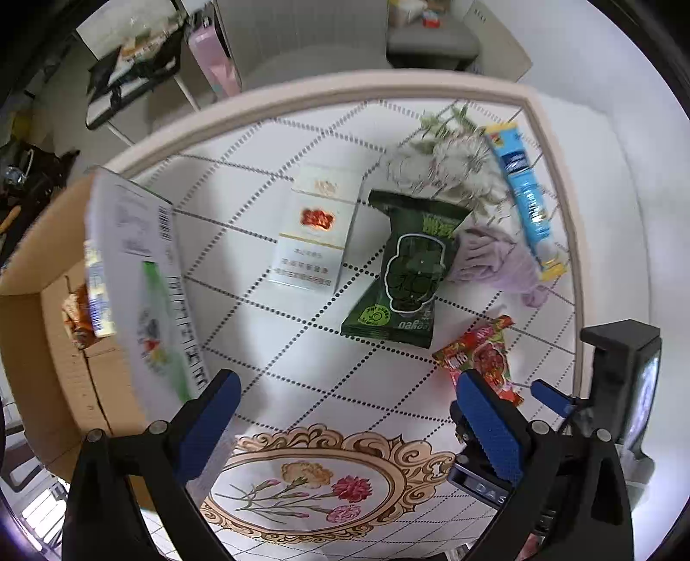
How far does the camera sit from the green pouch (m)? 0.175 meters
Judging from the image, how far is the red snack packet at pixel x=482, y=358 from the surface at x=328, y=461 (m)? 0.178 meters
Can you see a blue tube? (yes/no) yes
